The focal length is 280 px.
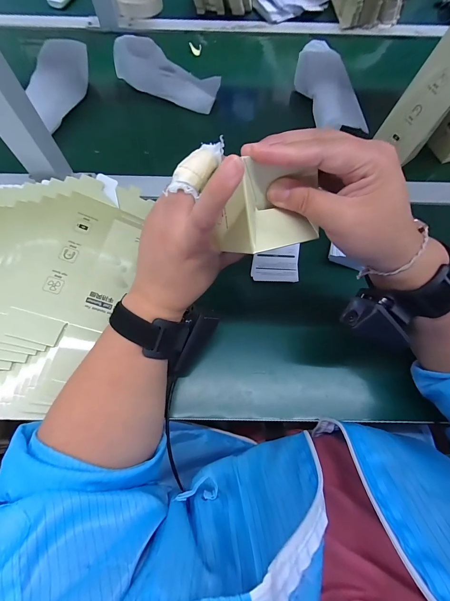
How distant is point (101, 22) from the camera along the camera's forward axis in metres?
0.573

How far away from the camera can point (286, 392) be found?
31.5 centimetres

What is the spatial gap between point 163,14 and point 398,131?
0.570m

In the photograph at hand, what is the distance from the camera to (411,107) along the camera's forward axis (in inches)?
14.76

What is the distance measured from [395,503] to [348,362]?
162 millimetres

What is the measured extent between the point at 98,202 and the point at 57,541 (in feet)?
1.130

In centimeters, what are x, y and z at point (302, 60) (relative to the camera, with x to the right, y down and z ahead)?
(13.6, -42.3, 49.3)

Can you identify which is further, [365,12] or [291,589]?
[365,12]

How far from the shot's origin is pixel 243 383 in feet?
1.044

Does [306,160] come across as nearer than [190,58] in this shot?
Yes

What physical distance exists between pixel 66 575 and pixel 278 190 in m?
0.286

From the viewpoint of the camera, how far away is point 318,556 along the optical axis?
162mm

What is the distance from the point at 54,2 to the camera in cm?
60.1

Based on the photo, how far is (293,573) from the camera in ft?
0.477

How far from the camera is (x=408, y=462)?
0.695ft

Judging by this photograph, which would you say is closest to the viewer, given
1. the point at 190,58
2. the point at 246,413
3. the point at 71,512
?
the point at 71,512

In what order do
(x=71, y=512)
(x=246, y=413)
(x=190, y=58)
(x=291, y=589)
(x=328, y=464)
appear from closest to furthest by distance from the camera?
(x=291, y=589) → (x=71, y=512) → (x=328, y=464) → (x=246, y=413) → (x=190, y=58)

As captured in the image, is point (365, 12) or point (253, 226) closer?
point (253, 226)

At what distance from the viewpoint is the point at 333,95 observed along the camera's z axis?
1.488ft

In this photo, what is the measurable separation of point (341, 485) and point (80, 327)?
0.301 meters

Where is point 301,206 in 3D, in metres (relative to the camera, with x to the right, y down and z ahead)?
(0.053, -0.065, 0.194)

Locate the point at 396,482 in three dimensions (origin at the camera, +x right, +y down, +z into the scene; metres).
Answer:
(0.120, 0.127, 0.196)

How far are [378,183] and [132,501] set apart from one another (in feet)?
0.957
